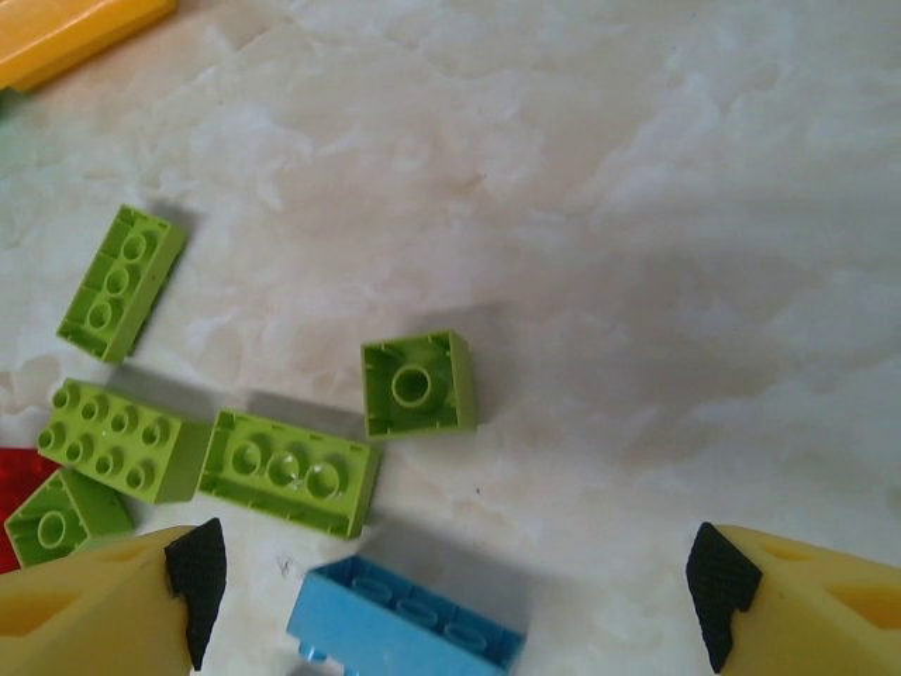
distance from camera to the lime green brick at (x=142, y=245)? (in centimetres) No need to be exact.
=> Along the camera's viewing axis, the lime green brick at (x=142, y=245) is 23 centimetres out.
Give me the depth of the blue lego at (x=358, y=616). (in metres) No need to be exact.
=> Measured from the camera, the blue lego at (x=358, y=616) is 0.15 metres away.
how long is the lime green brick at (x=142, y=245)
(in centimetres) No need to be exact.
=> In real life, the lime green brick at (x=142, y=245) is about 6 centimetres long.
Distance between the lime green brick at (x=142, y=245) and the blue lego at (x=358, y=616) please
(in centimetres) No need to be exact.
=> Straight-line distance, the lime green brick at (x=142, y=245) to the blue lego at (x=358, y=616): 18 centimetres.
